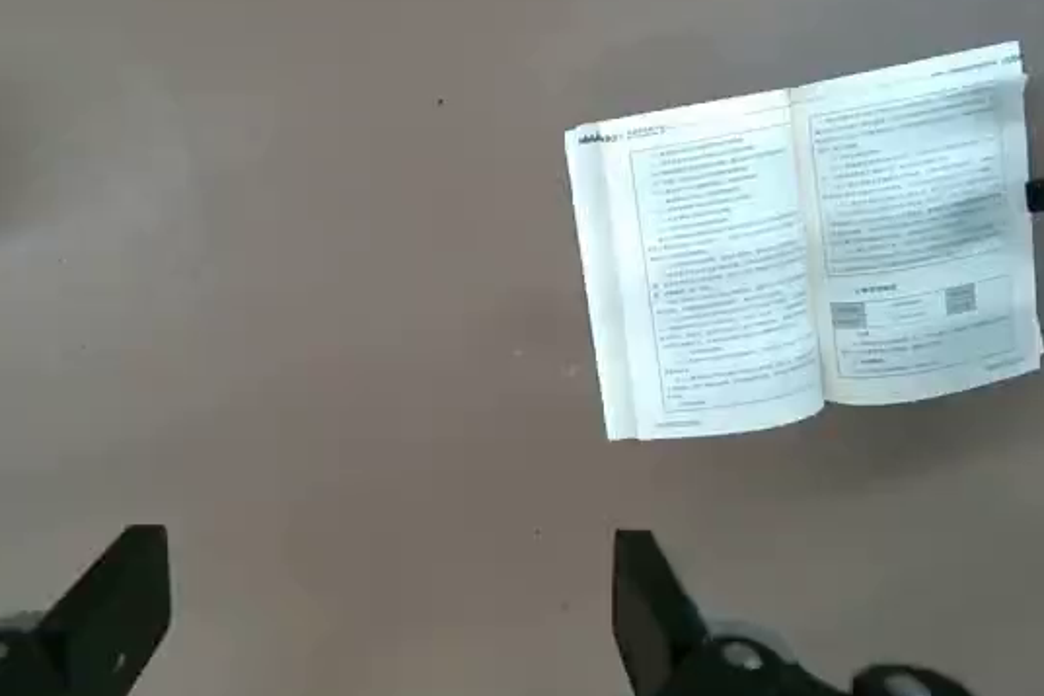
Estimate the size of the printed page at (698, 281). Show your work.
Actual span: about 23.6 cm
Opposite edges: (675, 109), (720, 434)
Span in pixels = sqrt((720 - 675)^2 + (434 - 109)^2) = 328 px
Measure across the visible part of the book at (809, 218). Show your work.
Actual span: about 23.7 cm
Opposite edges: (787, 90), (842, 401)
Span in pixels = sqrt((842 - 787)^2 + (401 - 90)^2) = 316 px
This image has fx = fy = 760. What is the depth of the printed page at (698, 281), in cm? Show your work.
Distance from the camera = focal length * actual span / span in pixels = 760 * 23.6 / 328 = 54.7 cm
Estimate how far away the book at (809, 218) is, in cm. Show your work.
Distance from the camera = focal length * actual span / span in pixels = 760 * 23.7 / 316 = 57.0 cm
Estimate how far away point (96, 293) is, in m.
0.56
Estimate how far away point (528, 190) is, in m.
0.56
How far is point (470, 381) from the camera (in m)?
0.57
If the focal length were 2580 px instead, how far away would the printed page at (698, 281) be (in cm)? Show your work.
Distance from the camera = focal length * actual span / span in pixels = 2580 * 23.6 / 328 = 185.6 cm
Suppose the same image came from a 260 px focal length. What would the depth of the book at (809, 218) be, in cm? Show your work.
Distance from the camera = focal length * actual span / span in pixels = 260 * 23.7 / 316 = 19.5 cm
